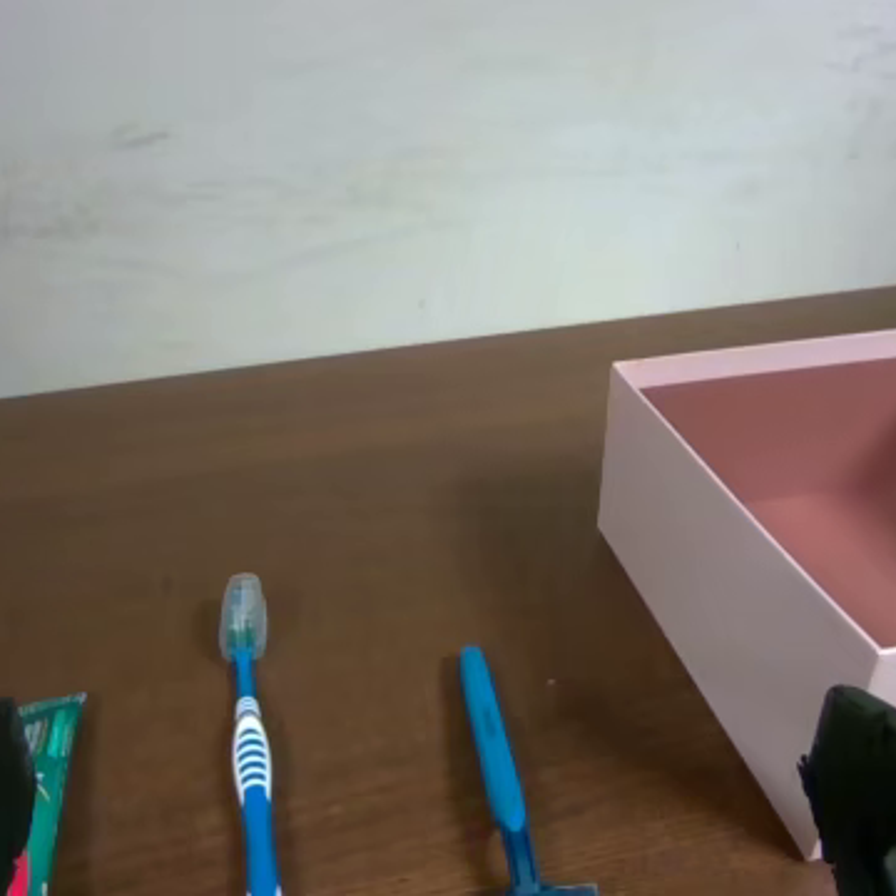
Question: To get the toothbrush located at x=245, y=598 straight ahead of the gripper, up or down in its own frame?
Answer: down

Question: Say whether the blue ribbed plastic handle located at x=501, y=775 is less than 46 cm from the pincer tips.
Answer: yes

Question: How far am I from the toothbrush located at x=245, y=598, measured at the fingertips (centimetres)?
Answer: 27.3 cm

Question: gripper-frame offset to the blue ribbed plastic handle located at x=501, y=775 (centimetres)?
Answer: right by 2.6 cm, down by 15.4 cm, forward by 13.3 cm

